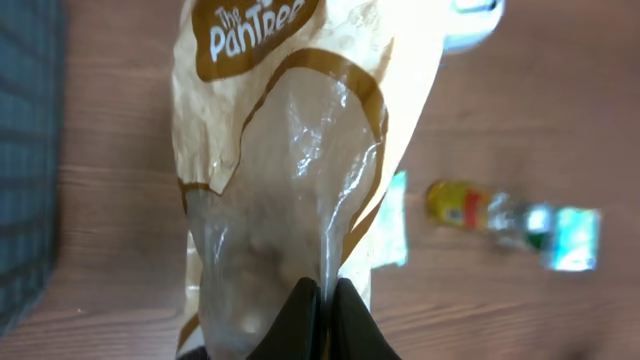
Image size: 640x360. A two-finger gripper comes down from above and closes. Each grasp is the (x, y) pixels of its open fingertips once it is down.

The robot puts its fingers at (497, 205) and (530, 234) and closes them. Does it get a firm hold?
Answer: Yes

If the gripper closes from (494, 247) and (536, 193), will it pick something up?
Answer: Yes

